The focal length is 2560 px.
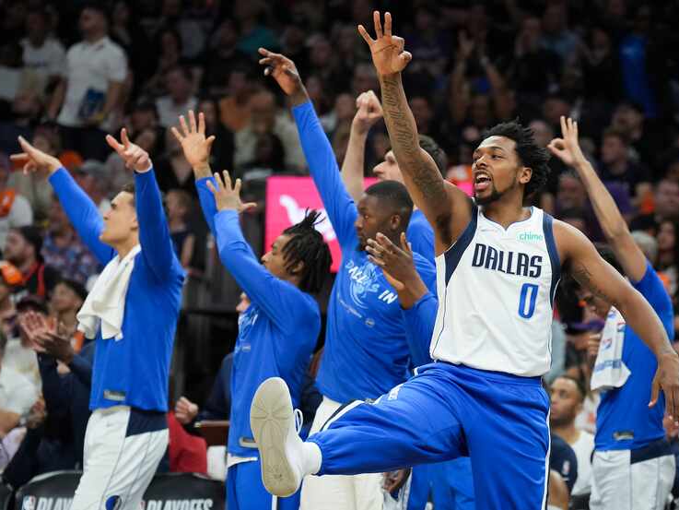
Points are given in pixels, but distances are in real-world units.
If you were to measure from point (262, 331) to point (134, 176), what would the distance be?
3.50 ft

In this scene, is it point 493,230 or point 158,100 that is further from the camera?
point 158,100

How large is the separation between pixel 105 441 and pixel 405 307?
2.30 m

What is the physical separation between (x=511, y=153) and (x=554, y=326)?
946 cm

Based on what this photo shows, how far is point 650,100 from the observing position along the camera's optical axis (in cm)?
2922

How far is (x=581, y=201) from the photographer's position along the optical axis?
23.9 m

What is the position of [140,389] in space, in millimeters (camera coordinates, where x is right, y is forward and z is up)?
(-1041, 13373, -704)

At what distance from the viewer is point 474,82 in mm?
28243

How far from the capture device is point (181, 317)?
21.4 m

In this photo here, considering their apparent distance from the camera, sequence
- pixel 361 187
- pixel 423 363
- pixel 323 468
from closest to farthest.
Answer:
pixel 323 468
pixel 423 363
pixel 361 187

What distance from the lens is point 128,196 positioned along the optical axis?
1431 cm

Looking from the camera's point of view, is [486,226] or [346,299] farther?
[346,299]

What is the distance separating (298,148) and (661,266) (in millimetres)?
5252

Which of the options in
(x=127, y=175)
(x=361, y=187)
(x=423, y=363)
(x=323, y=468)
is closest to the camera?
(x=323, y=468)

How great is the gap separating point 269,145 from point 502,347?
1578 centimetres

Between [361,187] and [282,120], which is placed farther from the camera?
[282,120]

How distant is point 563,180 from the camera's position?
24.1 metres

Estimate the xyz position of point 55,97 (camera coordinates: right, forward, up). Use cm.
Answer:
(-316, 2849, 176)

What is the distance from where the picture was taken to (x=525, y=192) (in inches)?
438

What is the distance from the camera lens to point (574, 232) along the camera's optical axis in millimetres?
10792

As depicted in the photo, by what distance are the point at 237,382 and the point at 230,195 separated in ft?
3.92

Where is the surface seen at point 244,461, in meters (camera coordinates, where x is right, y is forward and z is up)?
(-0.47, 12.73, -1.03)

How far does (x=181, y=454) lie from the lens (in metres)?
16.6
